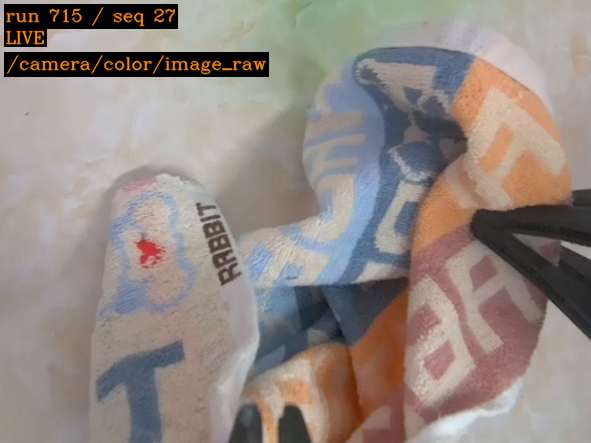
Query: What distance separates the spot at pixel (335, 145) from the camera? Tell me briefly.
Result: The estimated depth of the spot at pixel (335, 145) from the camera is 224mm.
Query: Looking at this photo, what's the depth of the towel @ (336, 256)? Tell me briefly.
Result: The towel @ (336, 256) has a depth from the camera of 214mm.
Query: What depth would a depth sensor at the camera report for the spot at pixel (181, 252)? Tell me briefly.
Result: The spot at pixel (181, 252) has a depth from the camera of 199mm.
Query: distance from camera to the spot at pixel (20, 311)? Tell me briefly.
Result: In camera coordinates, the spot at pixel (20, 311) has a depth of 194mm.
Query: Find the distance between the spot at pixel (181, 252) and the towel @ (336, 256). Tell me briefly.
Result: As the crow flies, the spot at pixel (181, 252) to the towel @ (336, 256) is 69mm.
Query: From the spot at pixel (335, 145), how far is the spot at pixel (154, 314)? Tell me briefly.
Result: The distance separating the spot at pixel (335, 145) and the spot at pixel (154, 314) is roughly 109mm.
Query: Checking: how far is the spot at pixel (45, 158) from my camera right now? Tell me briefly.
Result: In this image, the depth of the spot at pixel (45, 158) is roughly 207mm.
